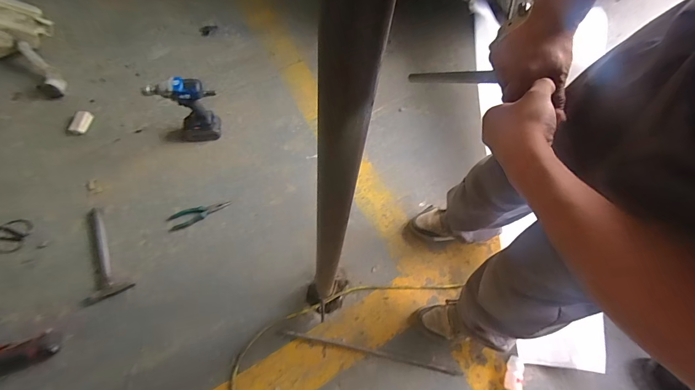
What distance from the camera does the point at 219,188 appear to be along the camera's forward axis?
42.17 inches

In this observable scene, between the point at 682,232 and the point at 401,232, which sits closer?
the point at 682,232

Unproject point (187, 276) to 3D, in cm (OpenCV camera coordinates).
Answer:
(-48.5, 24.8, 95.5)

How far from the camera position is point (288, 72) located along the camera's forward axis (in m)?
1.288

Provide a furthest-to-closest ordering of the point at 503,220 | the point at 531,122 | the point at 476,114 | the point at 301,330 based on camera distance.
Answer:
the point at 476,114
the point at 301,330
the point at 503,220
the point at 531,122

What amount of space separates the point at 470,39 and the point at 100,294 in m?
1.612

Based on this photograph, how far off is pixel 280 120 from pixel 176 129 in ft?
1.210

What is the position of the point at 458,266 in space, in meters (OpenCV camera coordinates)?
(0.360, 0.232, 1.026)

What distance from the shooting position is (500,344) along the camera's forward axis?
767mm

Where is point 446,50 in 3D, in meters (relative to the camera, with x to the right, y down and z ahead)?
(0.425, -0.619, 1.353)

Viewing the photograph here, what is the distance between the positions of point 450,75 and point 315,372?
33.07 inches

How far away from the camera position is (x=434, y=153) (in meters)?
1.184

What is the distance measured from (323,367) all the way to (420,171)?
0.719m

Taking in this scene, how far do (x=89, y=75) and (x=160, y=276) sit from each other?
2.810 feet

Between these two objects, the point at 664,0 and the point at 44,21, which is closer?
the point at 44,21

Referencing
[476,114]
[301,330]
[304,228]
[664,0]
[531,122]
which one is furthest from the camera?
[664,0]

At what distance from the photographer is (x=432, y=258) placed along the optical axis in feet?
3.392

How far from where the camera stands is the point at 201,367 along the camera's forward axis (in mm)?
872

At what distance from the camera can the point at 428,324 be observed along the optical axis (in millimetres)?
905

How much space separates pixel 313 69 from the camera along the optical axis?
1289 mm

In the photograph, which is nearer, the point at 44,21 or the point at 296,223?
the point at 296,223

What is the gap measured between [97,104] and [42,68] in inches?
8.90

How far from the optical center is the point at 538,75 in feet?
1.282
